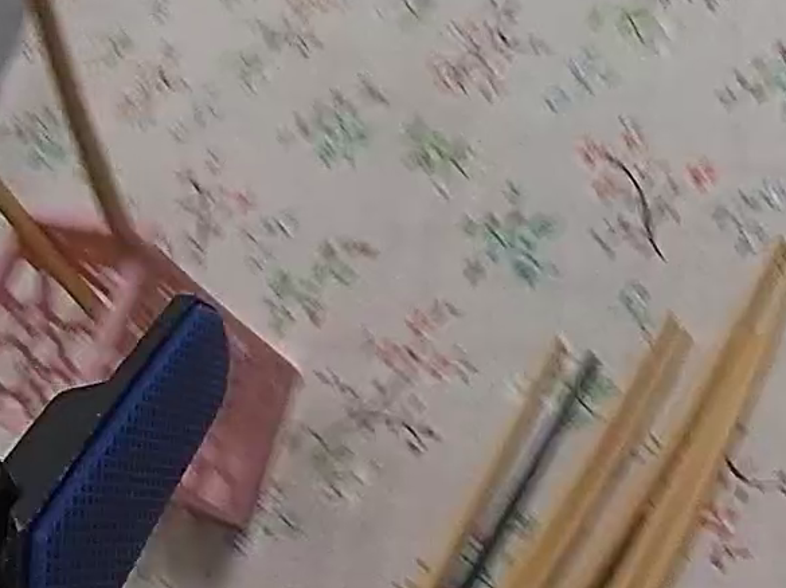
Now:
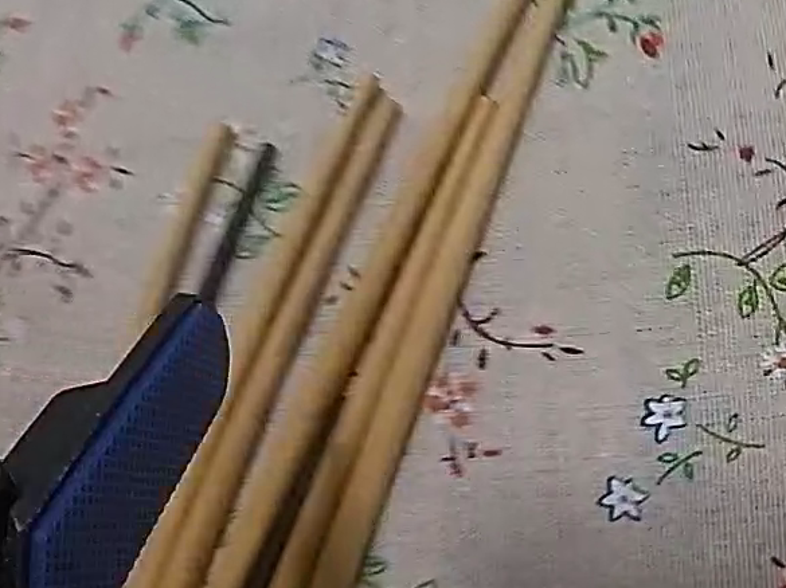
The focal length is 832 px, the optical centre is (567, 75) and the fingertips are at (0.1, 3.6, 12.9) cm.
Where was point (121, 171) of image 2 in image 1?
[469, 367]
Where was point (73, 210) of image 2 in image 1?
[424, 391]
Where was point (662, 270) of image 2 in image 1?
out of view
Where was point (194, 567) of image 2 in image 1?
out of view
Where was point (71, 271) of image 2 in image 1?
[421, 434]
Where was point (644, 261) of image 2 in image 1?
out of view
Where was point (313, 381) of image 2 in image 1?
[623, 510]
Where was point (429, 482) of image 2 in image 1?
[699, 574]
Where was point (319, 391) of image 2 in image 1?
[625, 516]
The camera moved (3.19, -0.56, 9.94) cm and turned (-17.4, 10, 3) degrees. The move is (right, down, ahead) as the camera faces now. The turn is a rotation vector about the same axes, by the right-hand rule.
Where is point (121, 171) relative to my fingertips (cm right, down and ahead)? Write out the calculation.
Same point in image 1: (469, 367)
Lens distortion: too large to triangulate
Depth by eye ≈ 18.9 cm
Right of the camera ≈ -11.4 cm
Down from the camera ≈ 2.5 cm
From the fingertips = (right, down, depth) − fingertips = (-11.4, 2.5, 18.9) − (0.1, 3.6, 12.9) = (-11.5, -1.1, 6.0) cm
Between the fingers? no
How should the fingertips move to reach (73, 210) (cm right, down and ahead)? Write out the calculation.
Same point in image 1: (424, 391)
Lens distortion: too large to triangulate
Depth by eye ≈ 18.6 cm
Right of the camera ≈ -12.8 cm
Down from the camera ≈ 3.5 cm
From the fingertips = (right, down, depth) − fingertips = (-12.8, 3.5, 18.6) − (0.1, 3.6, 12.9) = (-12.9, -0.1, 5.7) cm
Between the fingers? no
